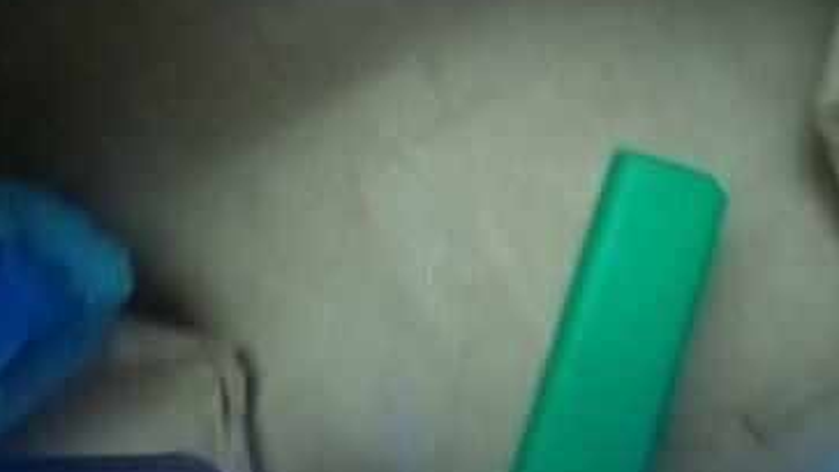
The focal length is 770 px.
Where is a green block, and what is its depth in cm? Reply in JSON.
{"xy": [602, 406], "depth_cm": 9.0}
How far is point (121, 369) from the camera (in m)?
0.119
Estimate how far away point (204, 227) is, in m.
0.122
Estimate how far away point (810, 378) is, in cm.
11.3
